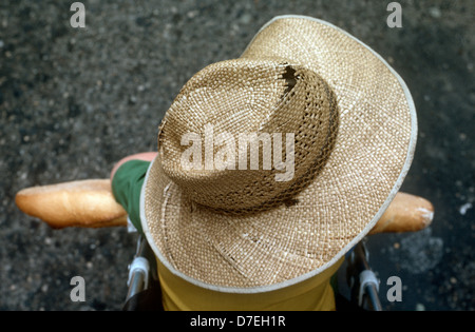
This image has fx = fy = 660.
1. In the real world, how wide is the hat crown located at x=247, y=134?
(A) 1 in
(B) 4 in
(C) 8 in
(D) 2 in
(C)
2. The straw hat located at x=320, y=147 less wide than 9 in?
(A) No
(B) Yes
(A)
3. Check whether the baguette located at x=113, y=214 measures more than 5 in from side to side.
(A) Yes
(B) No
(B)
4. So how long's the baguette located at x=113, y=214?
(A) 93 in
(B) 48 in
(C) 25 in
(C)
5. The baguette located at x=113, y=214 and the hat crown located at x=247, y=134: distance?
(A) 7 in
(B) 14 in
(B)
